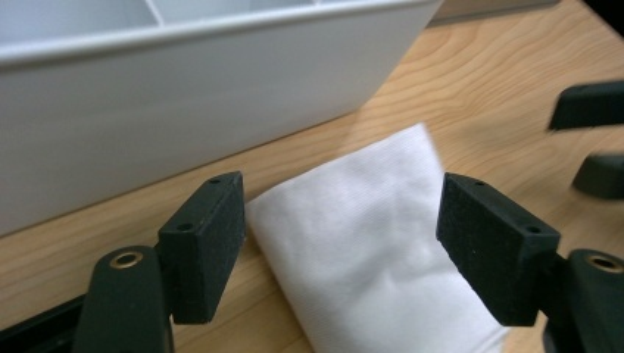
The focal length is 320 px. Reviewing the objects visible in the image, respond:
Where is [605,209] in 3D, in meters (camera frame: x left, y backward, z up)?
(-0.289, -0.313, -0.032)

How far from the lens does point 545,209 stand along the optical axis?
0.292m

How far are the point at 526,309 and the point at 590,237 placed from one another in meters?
0.301

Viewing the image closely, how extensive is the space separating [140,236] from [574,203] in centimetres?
37.1

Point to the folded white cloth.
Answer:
[368,243]

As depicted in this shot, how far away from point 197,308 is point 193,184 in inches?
5.34

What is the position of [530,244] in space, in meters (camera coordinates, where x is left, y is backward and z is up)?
(-0.049, -0.071, -0.015)

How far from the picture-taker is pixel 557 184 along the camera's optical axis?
309mm

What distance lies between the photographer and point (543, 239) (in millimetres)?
70

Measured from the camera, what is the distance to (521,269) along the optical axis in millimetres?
72

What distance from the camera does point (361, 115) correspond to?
0.884 feet

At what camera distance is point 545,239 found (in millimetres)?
70

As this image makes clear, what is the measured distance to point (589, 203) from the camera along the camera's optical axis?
0.310 m

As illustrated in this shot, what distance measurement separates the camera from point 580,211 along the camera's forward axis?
0.303m
